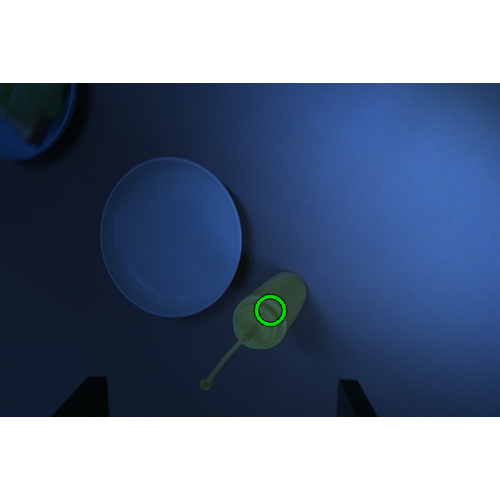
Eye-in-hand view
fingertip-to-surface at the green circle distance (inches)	6.5
